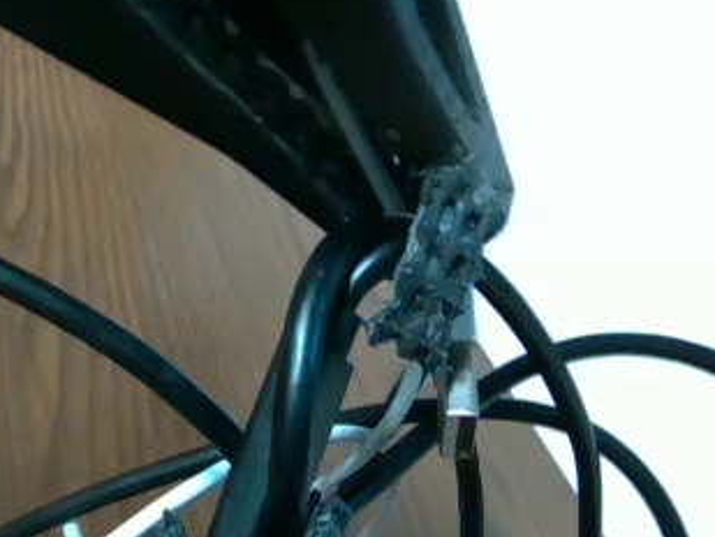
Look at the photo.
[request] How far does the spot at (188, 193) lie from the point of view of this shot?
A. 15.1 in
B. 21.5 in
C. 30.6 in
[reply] B.
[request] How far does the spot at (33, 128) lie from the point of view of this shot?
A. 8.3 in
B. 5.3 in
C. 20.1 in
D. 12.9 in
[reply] C.
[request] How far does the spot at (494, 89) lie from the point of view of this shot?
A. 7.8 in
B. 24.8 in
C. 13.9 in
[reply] B.
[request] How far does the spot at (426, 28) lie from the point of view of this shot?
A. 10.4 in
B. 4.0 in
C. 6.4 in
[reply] B.
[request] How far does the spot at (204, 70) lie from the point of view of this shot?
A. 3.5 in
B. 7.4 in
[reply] A.
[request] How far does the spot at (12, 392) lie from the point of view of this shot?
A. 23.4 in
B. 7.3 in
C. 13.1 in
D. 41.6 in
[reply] C.
